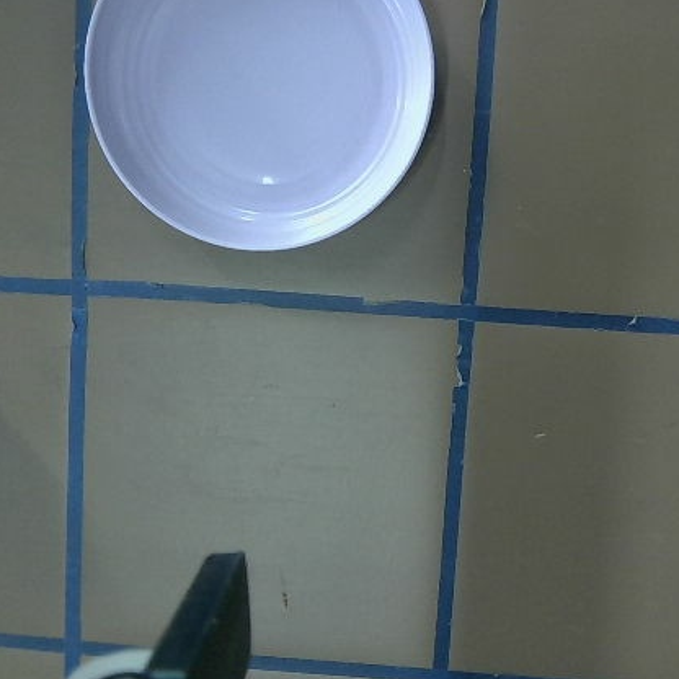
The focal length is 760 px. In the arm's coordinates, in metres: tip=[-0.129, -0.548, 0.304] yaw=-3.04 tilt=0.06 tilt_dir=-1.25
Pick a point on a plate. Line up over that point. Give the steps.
Plate: pixel (260, 51)
Going straight down, the gripper lands at: (446, 359)
Error right in the image ≈ -0.108 m
Error up in the image ≈ 0.188 m
Image right, in the arm's axes = (cos(yaw), sin(yaw)) = (cos(-3.04), sin(-3.04)) = (-0.995, -0.101)
Image up, in the arm's axes = (-sin(yaw), cos(yaw)) = (0.101, -0.995)
Move = error right × image right + error up × image up = -0.108 × (-0.995, -0.101) + 0.188 × (0.101, -0.995) = (0.126, -0.176) m
Target = tip + move = (-0.129, -0.548) + (0.126, -0.176) = (-0.003, -0.724) m
Distance to move = √(0.126² + (-0.176)²) = 0.216 m
Lined up already (within 0.02 m)? 0.216 ≥ 0.02, so no
